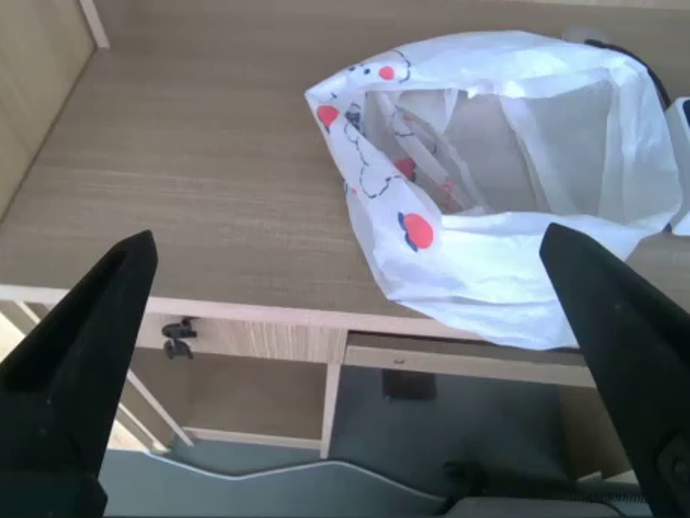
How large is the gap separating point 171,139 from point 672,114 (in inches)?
18.16

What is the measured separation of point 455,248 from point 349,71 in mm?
200

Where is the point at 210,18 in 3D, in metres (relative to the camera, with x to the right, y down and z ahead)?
(-0.166, -0.296, 0.597)

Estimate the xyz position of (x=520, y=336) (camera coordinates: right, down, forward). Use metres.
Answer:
(0.123, 0.055, 0.361)

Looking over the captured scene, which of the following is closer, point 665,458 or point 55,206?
point 665,458

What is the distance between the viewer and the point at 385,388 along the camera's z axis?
1061 millimetres

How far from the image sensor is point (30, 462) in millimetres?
70

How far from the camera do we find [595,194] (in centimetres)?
45.7

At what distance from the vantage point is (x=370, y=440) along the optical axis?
998 mm

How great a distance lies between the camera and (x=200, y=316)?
1.287 feet

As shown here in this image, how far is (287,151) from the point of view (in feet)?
1.57

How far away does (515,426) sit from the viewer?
103.9 centimetres

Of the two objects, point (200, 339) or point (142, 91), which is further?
point (142, 91)

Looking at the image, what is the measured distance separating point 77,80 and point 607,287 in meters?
0.57

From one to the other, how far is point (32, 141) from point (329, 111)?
0.954ft

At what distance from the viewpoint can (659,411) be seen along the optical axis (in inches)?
3.53

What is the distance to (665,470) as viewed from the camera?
0.09 metres

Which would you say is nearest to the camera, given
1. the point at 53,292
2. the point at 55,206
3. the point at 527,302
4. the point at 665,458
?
the point at 665,458

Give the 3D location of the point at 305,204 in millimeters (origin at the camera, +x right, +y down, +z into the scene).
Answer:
(-36, -48, 444)

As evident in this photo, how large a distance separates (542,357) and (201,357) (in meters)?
0.66

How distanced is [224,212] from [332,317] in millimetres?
138

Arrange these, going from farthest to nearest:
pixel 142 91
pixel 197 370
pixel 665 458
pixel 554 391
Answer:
pixel 554 391 > pixel 197 370 > pixel 142 91 > pixel 665 458

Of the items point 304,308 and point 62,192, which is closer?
point 304,308
